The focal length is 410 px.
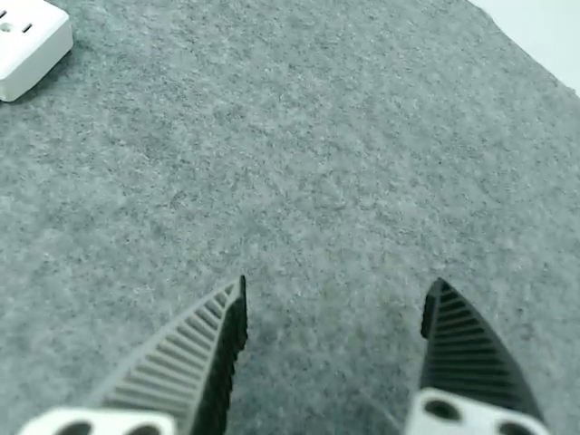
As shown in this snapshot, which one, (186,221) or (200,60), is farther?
(200,60)

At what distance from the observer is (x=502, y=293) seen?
24.0cm

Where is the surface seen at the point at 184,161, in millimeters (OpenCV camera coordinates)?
(-53, -29, 206)

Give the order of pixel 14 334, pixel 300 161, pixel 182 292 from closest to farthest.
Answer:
pixel 14 334, pixel 182 292, pixel 300 161

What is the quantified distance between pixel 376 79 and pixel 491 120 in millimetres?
102

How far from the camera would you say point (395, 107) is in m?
0.281

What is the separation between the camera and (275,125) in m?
0.237

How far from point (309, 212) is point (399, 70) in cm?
15.3

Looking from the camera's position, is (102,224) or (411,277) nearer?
(102,224)

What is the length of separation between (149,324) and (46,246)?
52 millimetres

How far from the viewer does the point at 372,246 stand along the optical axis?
222mm

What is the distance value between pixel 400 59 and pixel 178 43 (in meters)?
0.164

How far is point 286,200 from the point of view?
0.710ft

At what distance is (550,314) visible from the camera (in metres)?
0.246

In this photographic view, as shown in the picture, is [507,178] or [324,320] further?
[507,178]

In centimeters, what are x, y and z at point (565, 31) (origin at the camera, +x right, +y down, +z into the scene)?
(25.2, -17.0, 36.9)

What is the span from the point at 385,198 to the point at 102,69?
0.558 feet

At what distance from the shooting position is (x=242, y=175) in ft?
0.702

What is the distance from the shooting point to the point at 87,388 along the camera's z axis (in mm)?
150

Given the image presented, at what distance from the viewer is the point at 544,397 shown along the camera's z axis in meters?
0.217

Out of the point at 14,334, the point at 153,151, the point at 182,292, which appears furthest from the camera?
the point at 153,151

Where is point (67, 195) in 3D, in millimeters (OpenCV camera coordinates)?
(-96, -10, 179)

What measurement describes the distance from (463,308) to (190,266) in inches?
4.64
